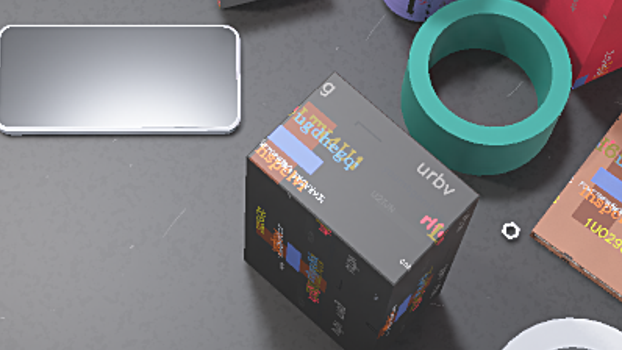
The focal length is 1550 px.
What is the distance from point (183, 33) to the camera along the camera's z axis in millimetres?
982

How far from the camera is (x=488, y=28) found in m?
0.972

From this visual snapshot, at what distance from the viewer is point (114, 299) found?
0.924 meters

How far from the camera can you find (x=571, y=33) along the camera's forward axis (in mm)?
954

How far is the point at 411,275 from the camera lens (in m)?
0.788

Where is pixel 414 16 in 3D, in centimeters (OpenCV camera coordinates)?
(6.6, -10.1, 99.2)

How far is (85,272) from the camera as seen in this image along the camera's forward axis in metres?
0.929

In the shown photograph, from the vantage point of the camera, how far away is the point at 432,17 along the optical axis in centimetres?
95.0

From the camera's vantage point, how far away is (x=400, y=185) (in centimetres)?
78.4

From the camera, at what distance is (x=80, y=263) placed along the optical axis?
93.1 centimetres
